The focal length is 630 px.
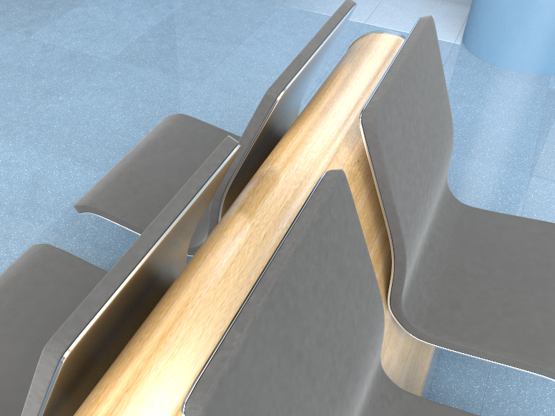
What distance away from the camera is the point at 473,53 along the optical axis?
327 cm

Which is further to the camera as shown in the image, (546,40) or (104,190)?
(546,40)

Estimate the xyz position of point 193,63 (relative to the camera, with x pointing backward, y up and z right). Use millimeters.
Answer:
(-3058, 702, -408)

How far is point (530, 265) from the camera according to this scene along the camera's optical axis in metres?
1.58

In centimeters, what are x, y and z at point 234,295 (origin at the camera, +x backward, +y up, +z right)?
(-95, -13, -6)

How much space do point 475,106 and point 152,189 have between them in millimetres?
1748

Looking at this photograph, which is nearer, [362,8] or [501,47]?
[501,47]

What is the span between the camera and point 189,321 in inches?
35.8

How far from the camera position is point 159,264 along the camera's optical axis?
1.06 meters

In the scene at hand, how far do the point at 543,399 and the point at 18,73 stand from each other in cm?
252

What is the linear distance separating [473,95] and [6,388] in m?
2.41

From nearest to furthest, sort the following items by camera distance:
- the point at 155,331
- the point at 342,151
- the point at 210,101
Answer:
the point at 155,331, the point at 342,151, the point at 210,101

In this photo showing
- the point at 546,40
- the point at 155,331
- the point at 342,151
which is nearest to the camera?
the point at 155,331

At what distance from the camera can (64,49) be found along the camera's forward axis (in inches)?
122

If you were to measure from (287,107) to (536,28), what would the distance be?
1.96 meters

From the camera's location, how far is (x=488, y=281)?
5.08ft

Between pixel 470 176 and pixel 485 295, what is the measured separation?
108cm

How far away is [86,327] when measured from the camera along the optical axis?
77cm

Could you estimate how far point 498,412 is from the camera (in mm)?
1727

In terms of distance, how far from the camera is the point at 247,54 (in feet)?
10.3

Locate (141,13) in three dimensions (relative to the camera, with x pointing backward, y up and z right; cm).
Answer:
(-344, 106, -74)

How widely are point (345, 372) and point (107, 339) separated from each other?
392mm

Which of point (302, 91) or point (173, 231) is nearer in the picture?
point (173, 231)
